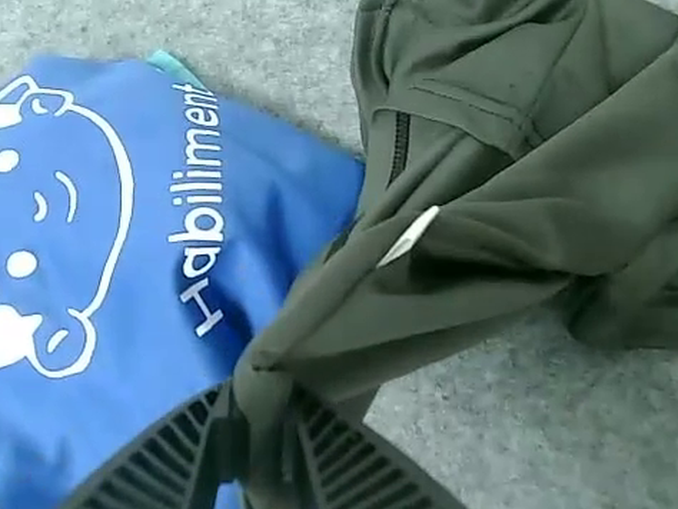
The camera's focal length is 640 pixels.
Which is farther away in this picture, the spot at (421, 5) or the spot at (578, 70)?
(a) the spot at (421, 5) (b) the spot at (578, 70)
a

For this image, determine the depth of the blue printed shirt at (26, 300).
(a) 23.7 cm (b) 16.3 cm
a

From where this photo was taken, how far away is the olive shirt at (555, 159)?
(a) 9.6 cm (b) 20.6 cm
b

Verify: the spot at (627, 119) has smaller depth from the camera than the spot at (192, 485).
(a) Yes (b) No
b

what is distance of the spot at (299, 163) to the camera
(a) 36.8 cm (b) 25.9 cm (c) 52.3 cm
b

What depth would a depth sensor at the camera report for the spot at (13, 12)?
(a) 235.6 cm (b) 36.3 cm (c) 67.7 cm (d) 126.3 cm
b

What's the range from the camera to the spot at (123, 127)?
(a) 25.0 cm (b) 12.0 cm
a

